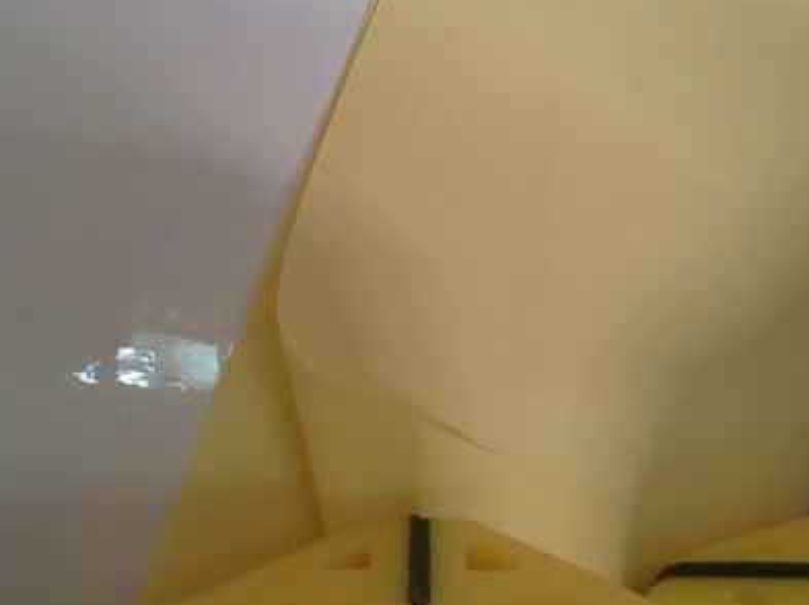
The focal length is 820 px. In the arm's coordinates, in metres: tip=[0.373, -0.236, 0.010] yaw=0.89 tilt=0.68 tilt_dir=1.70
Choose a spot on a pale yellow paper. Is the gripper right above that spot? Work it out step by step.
Pale yellow paper: at (583, 241)
Where the gripper would land: (406, 550)
Offset right in the picture ≈ 0.027 m
Offset up in the picture ≈ 0.037 m
Picture right, in the arm's axes = (cos(yaw), sin(yaw)) = (cos(0.89), sin(0.89)) = (0.629, 0.777)
Picture up, in the arm's axes = (-sin(yaw), cos(yaw)) = (-0.777, 0.629)
Move = offset right × picture right + offset up × picture up = 0.027 × (0.629, 0.777) + 0.037 × (-0.777, 0.629) = (-0.012, 0.044) m
Target = tip + move = (0.373, -0.236) + (-0.012, 0.044) = (0.361, -0.192) m
Distance to move = √((-0.012)² + 0.044²) = 0.046 m
Lined up (within 0.02 m)? 0.046 ≥ 0.02, so no
